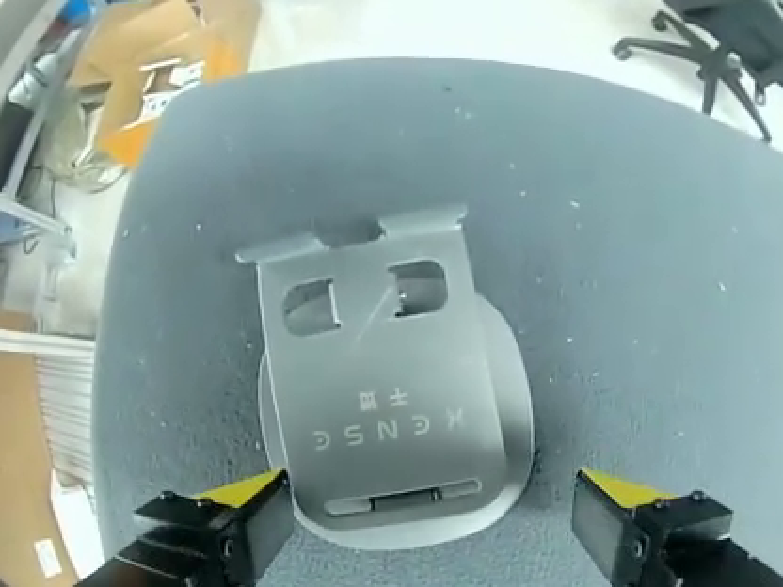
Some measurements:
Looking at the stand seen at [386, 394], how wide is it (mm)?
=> 86 mm
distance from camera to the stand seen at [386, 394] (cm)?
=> 10.3 cm
